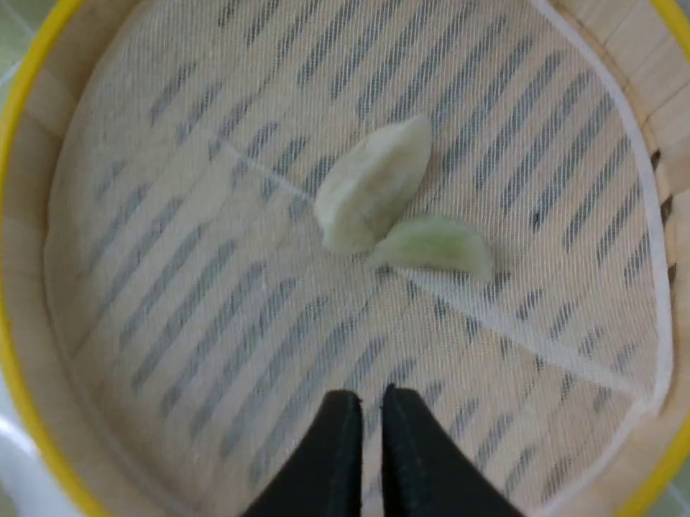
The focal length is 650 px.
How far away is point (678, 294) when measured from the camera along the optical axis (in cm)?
23.8

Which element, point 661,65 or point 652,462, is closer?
point 652,462

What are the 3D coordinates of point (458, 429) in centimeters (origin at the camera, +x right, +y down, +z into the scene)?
(4.1, 6.2, 23.5)

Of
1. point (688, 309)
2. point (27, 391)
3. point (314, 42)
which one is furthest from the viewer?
point (314, 42)

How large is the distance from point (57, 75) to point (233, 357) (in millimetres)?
116

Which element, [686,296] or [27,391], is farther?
[686,296]

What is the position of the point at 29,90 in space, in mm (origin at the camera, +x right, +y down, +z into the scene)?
(-104, -56, 219)

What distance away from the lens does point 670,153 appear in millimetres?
254

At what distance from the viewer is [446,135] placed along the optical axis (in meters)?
0.259

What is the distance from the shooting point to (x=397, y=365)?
24.0 cm

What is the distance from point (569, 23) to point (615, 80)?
3.0cm

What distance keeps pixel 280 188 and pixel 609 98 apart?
136 millimetres

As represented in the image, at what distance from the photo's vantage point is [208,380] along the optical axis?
24.0 centimetres

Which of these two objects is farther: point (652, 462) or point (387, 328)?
point (387, 328)

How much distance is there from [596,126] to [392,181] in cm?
8.4

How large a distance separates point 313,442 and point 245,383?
15.1 cm

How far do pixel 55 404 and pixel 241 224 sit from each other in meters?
0.090

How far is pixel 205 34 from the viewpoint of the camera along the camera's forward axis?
0.255m

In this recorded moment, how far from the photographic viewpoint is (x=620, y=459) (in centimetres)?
21.9

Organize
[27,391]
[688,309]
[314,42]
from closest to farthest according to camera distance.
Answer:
[27,391], [688,309], [314,42]

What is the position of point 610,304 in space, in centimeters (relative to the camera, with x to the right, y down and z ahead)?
(9.9, 1.7, 24.3)

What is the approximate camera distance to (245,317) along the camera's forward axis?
244 mm

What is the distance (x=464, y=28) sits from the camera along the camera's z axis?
0.264 meters
